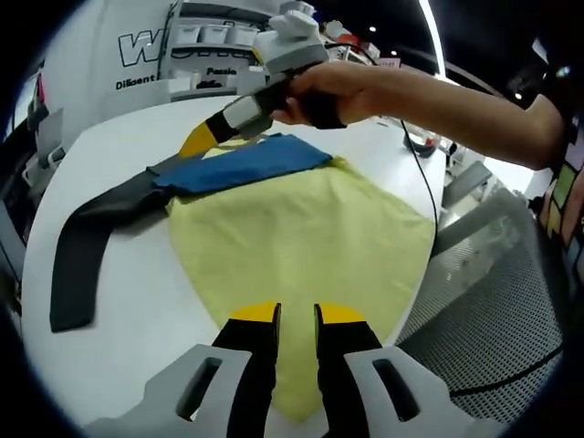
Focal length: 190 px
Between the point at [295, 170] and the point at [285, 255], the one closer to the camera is the point at [285, 255].
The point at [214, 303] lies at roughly 13.7 centimeters from the camera.
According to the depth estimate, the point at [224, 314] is 13.2 centimeters from the camera.
